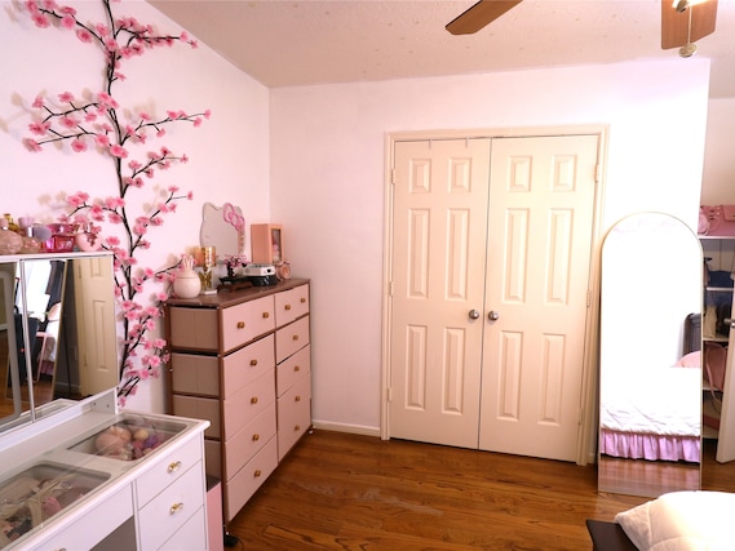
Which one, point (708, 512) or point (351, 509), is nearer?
point (708, 512)

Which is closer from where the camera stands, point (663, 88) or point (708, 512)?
point (708, 512)

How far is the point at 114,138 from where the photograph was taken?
1642 mm

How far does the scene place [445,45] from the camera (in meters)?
2.07

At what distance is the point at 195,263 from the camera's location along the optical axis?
2.08 m

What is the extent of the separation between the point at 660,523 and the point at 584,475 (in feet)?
4.56

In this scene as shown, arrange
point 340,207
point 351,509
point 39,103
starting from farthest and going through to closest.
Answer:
point 340,207 > point 351,509 > point 39,103

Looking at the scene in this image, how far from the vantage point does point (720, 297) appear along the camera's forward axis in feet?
8.64

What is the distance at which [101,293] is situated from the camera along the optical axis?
145 cm

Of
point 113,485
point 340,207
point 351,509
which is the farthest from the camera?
point 340,207

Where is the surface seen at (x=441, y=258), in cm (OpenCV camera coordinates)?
(49, -11, 257)

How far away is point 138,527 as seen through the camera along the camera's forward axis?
1.18 metres

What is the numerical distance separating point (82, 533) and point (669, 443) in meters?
2.81

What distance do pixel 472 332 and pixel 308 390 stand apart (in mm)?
1212

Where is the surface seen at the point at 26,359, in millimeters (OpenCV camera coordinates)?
(-1036, 255, 1223)

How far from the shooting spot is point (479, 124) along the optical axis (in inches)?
95.9

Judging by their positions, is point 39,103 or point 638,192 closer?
point 39,103

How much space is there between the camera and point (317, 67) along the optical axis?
2.40 m

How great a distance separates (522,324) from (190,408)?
195 cm

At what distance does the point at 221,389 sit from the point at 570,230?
214 cm

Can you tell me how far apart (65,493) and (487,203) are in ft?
7.65

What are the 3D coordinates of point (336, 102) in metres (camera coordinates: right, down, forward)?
(-0.21, -1.17, 2.65)

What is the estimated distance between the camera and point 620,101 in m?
2.24
